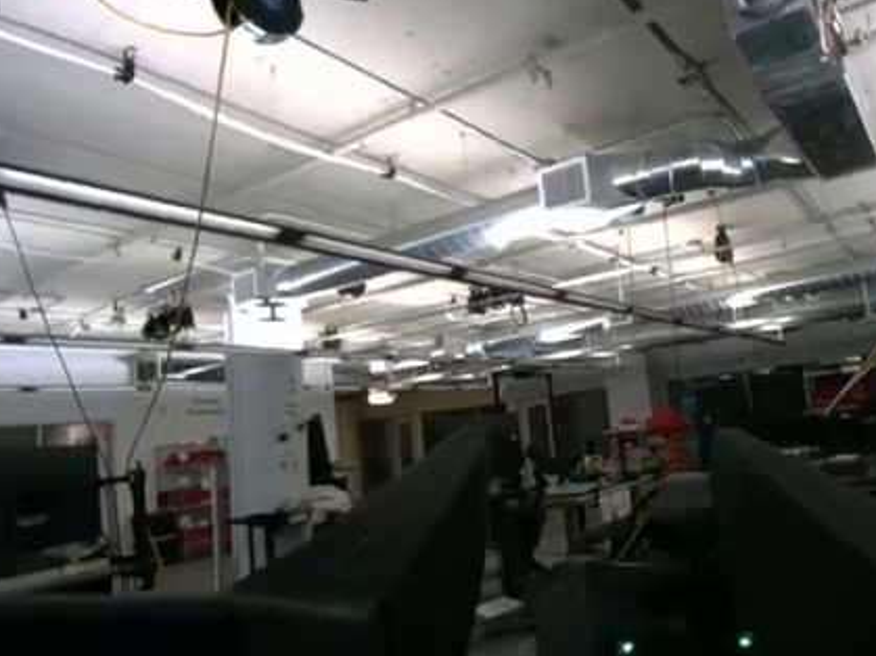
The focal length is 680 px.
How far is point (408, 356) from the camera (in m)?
5.360
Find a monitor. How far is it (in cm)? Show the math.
Location: (13, 496)
Endpoints: (10, 447), (16, 556)
Size in pixels = √((16 − 10)² + (556 − 447)²) = 109 px
True size ≈ 41.7 cm
Distance = focal length × true size ÷ size in pixels = 680 × 41.7 ÷ 109 = 260.1 cm
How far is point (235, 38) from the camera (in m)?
2.721
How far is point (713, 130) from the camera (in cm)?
382.6
